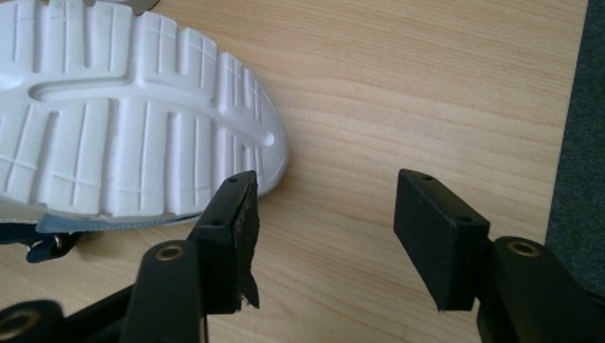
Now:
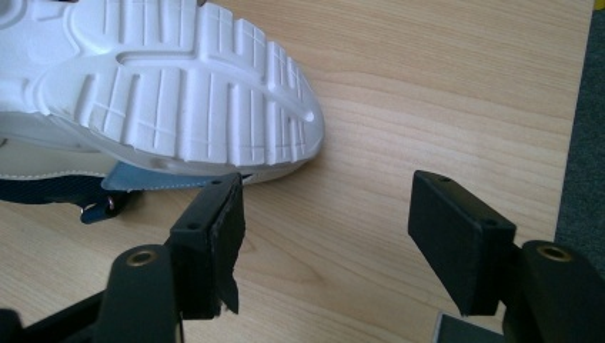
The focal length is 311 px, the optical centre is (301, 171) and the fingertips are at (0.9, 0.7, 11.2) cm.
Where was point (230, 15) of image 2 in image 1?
[174, 25]
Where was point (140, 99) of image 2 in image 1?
[57, 143]
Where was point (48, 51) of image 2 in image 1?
out of view
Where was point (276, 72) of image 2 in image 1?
[229, 90]
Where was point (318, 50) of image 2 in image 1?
[285, 53]
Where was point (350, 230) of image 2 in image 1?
[321, 259]
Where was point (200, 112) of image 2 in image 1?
[132, 153]
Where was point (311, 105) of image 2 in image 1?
[272, 125]
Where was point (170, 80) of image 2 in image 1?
[96, 115]
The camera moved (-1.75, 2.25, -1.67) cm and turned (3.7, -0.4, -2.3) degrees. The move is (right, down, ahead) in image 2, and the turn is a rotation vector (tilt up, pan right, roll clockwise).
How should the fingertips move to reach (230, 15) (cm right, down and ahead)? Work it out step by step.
Same point in image 1: (174, 25)
Lens distortion: small
Without the rotation = (174, 25) rotated by (-3.7, 0.4, 2.3) degrees = (185, 44)
Disparity in x = 185 - 230 = -45 px
Pixels from centre = 185 - 301 = -116 px
Depth = (focal length * move right - pixels from centre * move ahead) / disparity = (311 * (-1.75) - (-116) * (-1.67)) / (-45) = (-544.25 - 193.72) / (-45) = -737.97 / (-45) = 16.4 cm
Right of the camera = (x - centre x) * depth / focal length = (230 - 301) * 16.4 / 311 = -3.7 cm
Down from the camera = (y - centre y) * depth / focal length = (15 - 171) * 16.4 / 311 = -8.2 cm
From the fingertips = (right, down, depth) - fingertips = (-3.7, -8.2, 16.4) - (0.9, 0.7, 11.2) = (-4.6, -8.9, 5.2) cm
Is that point where the fingertips would close? no
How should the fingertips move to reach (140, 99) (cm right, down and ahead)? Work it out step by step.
Same point in image 1: (57, 143)
Lens distortion: small
Without the rotation = (57, 143) rotated by (-3.7, 0.4, 2.3) degrees = (63, 154)
Disparity in x = 63 - 140 = -77 px
Pixels from centre = 63 - 301 = -238 px
Depth = (focal length * move right - pixels from centre * move ahead) / disparity = (311 * (-1.75) - (-238) * (-1.67)) / (-77) = (-544.25 - 397.46) / (-77) = -941.71 / (-77) = 12.2 cm
Right of the camera = (x - centre x) * depth / focal length = (140 - 301) * 12.2 / 311 = -6.3 cm
Down from the camera = (y - centre y) * depth / focal length = (99 - 171) * 12.2 / 311 = -2.8 cm
From the fingertips = (right, down, depth) - fingertips = (-6.3, -2.8, 12.2) - (0.9, 0.7, 11.2) = (-7.2, -3.5, 1.0) cm
Is that point where the fingertips would close? no
